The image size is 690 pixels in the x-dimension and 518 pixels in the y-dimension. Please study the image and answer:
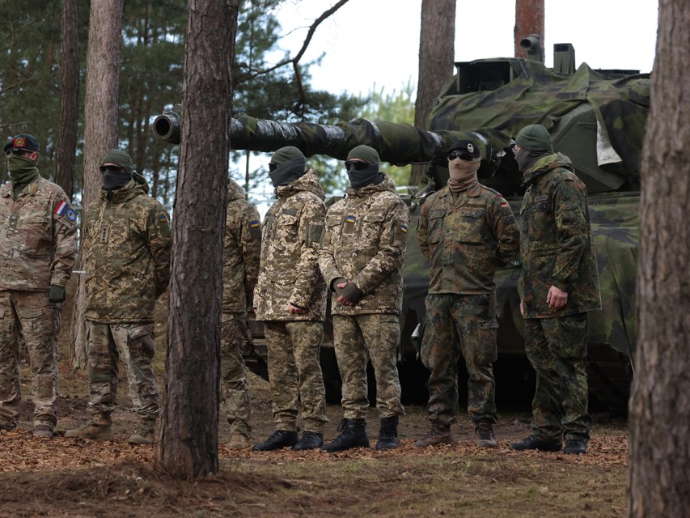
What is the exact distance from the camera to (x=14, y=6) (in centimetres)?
2895

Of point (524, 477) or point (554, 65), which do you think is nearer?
point (524, 477)

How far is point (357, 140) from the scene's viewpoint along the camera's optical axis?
1449 centimetres

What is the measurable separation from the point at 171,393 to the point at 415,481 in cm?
129

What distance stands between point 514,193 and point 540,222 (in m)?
5.43

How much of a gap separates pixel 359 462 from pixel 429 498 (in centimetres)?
194

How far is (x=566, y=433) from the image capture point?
1140cm

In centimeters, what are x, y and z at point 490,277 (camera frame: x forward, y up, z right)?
(1184, -11, 87)

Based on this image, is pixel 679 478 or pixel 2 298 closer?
pixel 679 478

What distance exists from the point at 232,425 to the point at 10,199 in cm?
220

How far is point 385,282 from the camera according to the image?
11824mm

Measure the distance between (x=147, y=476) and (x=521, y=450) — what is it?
3144mm

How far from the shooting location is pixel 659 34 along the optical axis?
21.9 feet

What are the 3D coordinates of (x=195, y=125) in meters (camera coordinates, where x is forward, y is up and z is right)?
(9.34, 0.63, -0.70)

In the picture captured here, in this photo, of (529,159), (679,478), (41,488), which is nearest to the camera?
(679,478)

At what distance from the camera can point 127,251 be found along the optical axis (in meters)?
12.5

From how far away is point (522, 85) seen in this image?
1800 cm

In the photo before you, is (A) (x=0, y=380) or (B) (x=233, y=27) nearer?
(B) (x=233, y=27)

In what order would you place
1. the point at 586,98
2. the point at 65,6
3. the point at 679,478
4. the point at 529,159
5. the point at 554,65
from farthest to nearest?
the point at 65,6, the point at 554,65, the point at 586,98, the point at 529,159, the point at 679,478

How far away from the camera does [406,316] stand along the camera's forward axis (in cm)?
1502

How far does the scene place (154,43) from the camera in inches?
1366

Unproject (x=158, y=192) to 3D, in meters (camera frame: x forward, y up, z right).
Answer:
(40.72, 1.36, -3.80)

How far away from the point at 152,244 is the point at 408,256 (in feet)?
12.0
